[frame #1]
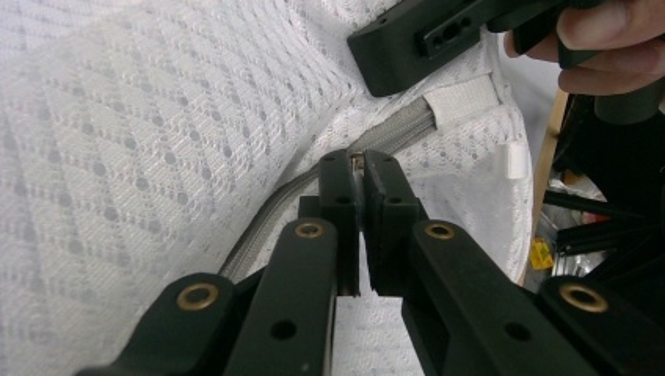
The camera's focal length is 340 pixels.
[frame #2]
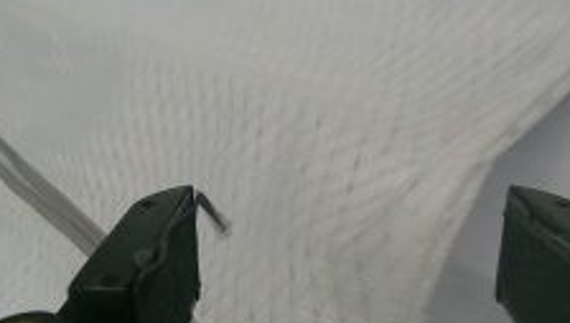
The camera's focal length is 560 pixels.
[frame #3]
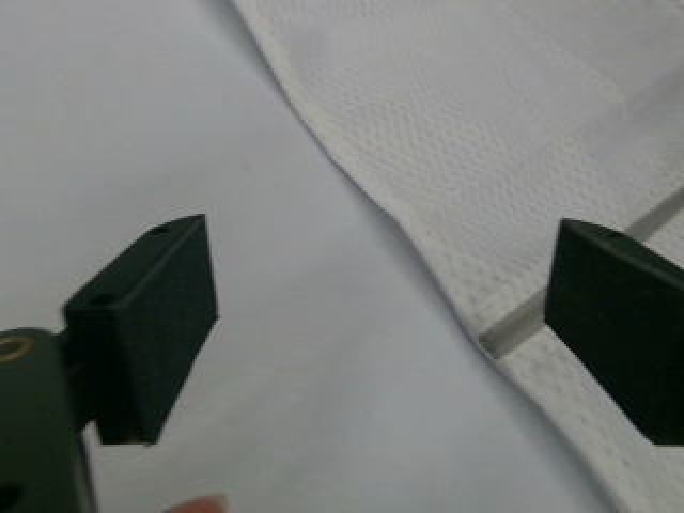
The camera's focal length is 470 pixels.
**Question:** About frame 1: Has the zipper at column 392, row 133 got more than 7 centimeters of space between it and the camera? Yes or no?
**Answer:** Yes

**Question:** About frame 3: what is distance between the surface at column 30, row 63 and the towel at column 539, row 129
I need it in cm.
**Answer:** 26.1 centimeters

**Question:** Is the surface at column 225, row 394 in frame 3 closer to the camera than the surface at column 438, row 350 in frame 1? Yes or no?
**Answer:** No

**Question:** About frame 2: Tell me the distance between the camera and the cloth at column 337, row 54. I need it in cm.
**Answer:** 18.7 centimeters

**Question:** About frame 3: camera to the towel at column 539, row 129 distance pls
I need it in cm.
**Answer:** 26.3 centimeters

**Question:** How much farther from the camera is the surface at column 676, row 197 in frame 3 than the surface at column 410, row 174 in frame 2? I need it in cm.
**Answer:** 12.5 centimeters

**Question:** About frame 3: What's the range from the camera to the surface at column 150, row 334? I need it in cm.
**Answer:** 7.7 centimeters

